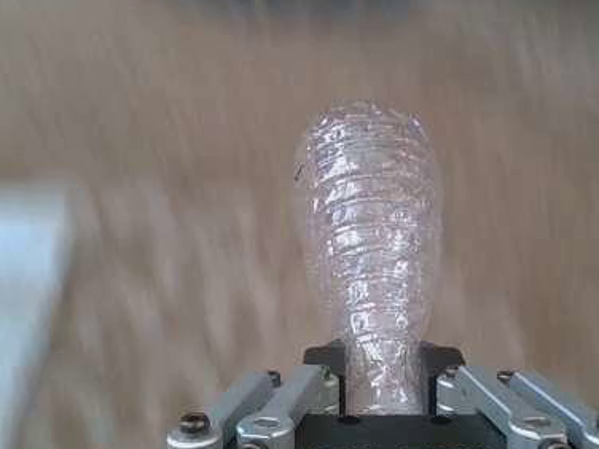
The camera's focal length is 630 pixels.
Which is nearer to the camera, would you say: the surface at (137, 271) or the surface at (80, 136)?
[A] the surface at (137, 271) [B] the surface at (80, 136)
A
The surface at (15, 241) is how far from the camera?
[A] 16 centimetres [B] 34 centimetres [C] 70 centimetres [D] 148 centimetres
B
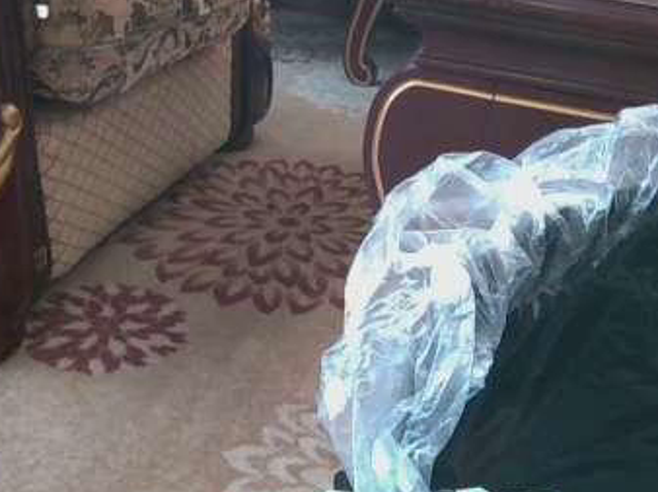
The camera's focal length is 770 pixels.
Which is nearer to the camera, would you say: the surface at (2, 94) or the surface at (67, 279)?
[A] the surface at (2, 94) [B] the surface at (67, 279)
A
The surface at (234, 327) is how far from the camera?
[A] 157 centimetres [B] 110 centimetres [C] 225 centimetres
B
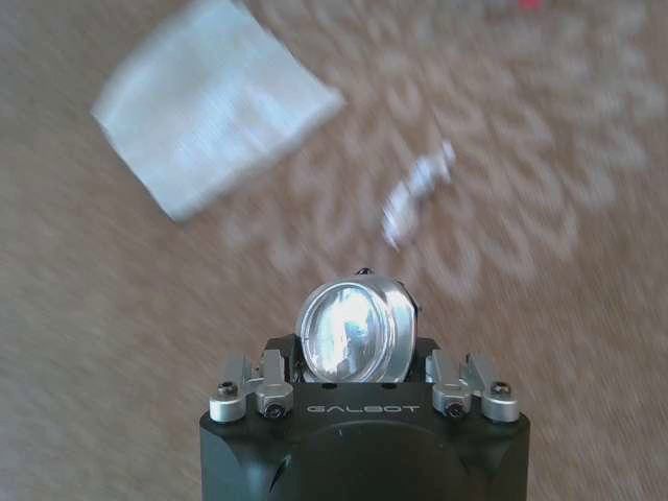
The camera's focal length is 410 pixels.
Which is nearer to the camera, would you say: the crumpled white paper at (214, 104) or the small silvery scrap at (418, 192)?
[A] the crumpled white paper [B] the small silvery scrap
B
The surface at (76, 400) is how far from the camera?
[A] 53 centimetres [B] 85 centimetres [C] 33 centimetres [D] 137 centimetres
C
